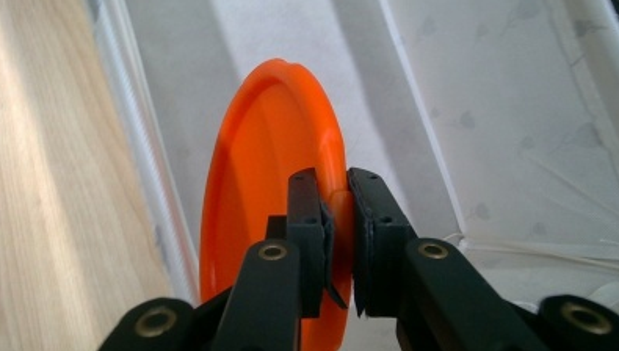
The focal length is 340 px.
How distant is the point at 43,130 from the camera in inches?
10.75

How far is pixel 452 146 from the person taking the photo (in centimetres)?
35.3

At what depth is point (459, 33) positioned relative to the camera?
31.1 centimetres

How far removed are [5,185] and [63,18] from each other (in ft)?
0.490

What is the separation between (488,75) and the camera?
298mm

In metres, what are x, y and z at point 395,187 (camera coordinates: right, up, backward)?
(0.088, -0.012, -0.351)

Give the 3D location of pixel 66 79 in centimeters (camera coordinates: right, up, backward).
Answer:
(-20.6, 8.2, -28.3)

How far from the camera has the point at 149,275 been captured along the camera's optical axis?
0.927 ft

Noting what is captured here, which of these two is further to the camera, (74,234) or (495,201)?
(495,201)

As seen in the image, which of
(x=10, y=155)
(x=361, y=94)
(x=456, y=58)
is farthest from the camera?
(x=361, y=94)

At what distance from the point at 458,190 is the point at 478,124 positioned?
0.076 metres

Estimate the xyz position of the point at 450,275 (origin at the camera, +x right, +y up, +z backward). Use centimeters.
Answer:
(2.7, -1.9, -6.4)

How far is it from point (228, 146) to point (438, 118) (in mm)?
237

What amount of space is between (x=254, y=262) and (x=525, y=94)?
28.7 cm

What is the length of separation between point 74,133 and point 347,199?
11.03 inches

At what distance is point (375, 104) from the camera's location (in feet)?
1.171

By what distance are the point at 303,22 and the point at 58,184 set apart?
0.268 metres

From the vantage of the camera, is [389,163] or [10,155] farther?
[389,163]

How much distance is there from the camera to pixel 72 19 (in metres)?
0.291

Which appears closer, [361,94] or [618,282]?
[618,282]

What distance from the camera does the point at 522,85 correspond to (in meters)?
0.273

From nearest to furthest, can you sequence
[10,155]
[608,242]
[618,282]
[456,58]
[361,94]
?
[618,282]
[608,242]
[10,155]
[456,58]
[361,94]

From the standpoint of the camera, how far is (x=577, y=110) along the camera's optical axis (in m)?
0.243
